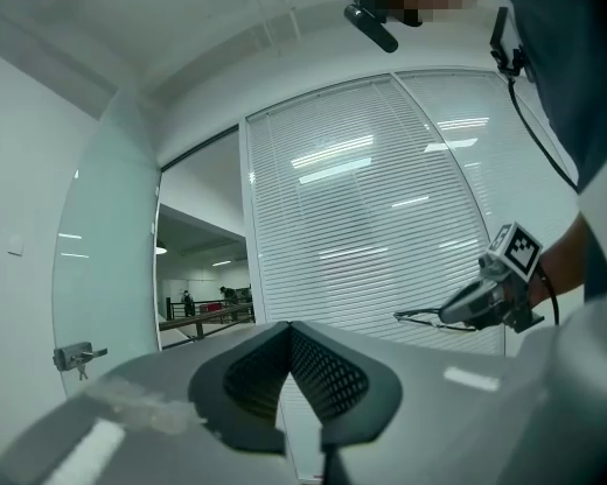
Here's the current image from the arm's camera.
**distance camera point (272,171)
[centimeters] Format: JSON**
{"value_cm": 92.2}

**distance from camera to point (140,180)? [centimeters] Format: JSON**
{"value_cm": 98.1}

**From this vantage point, how far off is point (168,201)? [centimeters] Format: JSON**
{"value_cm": 157.6}

**How far into the scene is point (329,266), counting from the camera? [centimeters] Format: JSON**
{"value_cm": 78.9}

**How far off is point (259,104) from whoever took this picture? [centimeters] Format: JSON**
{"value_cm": 97.2}

